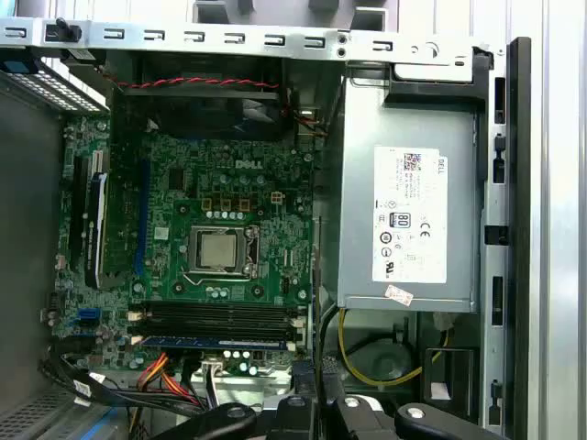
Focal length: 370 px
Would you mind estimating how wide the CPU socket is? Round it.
5 cm.
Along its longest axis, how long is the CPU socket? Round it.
7 cm.
